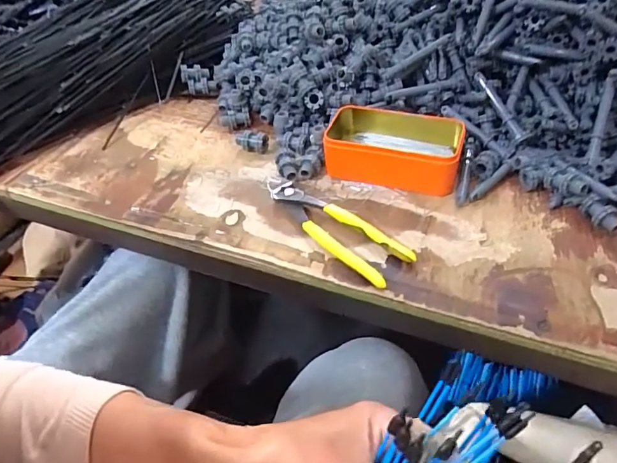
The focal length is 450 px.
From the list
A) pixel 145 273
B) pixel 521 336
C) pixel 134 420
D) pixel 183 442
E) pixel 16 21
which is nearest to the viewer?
pixel 183 442

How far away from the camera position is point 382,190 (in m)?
0.48

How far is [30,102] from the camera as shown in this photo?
0.59m

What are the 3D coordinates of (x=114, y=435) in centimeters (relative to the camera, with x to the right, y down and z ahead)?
(-11.5, 12.2, 27.8)

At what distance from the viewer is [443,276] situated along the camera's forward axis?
0.39 m

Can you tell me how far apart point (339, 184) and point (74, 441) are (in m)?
0.33

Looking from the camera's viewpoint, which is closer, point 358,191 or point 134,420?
point 134,420

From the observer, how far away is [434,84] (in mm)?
527

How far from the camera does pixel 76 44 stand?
641 millimetres

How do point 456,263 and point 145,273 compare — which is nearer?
point 456,263

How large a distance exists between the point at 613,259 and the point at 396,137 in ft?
0.83

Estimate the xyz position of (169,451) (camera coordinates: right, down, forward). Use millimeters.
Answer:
(-76, 122, 254)

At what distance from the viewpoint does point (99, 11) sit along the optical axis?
70.4 centimetres

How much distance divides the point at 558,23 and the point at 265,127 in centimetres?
35.3

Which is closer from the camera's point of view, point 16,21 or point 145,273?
point 145,273

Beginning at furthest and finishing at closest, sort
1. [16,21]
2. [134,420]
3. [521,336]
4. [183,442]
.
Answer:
[16,21]
[521,336]
[134,420]
[183,442]

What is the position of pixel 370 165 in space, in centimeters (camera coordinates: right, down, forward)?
(6.6, -7.0, 46.7)

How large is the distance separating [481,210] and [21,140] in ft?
1.81

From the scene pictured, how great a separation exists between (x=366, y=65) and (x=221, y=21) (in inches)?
10.14

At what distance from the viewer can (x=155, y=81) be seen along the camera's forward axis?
2.049 feet

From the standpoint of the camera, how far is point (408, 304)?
1.247 ft

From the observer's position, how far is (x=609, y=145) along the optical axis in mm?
454

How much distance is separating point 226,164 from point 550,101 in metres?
0.37
